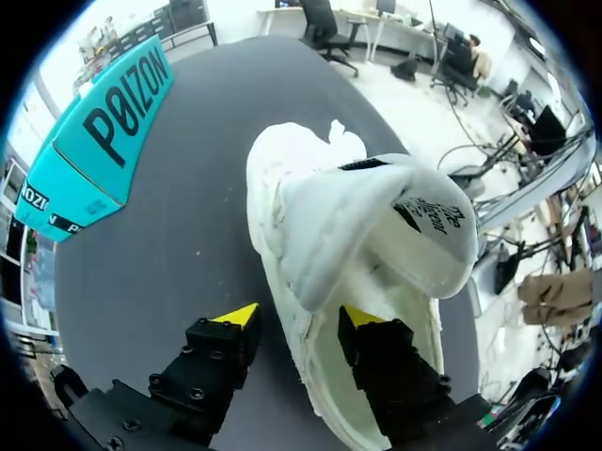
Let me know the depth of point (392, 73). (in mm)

~1741 millimeters.

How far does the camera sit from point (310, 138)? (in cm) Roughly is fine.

~22 centimeters.

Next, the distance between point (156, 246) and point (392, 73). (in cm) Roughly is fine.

~287 centimeters.

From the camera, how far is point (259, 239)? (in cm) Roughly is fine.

~17 centimeters.

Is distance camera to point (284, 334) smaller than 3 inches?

No.

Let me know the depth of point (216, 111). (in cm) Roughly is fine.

~25 centimeters.

